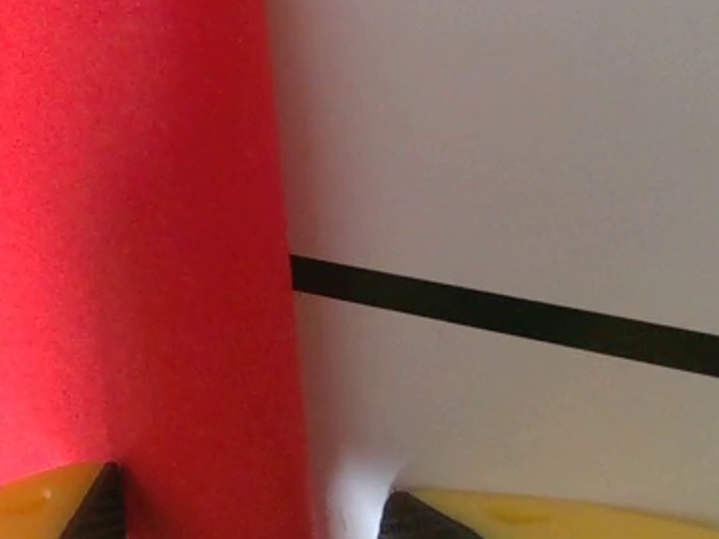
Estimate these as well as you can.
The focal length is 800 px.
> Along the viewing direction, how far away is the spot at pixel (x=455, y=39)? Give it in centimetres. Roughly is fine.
Its depth is about 6 centimetres.
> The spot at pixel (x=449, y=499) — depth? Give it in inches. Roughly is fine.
About 3 inches.
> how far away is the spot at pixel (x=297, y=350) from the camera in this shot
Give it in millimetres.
78 millimetres from the camera.
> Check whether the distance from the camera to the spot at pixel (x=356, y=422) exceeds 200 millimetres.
no
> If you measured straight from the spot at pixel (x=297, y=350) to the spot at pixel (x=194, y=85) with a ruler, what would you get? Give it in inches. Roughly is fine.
About 1 inch.
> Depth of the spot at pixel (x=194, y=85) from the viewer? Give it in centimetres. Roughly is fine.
Close to 6 centimetres.
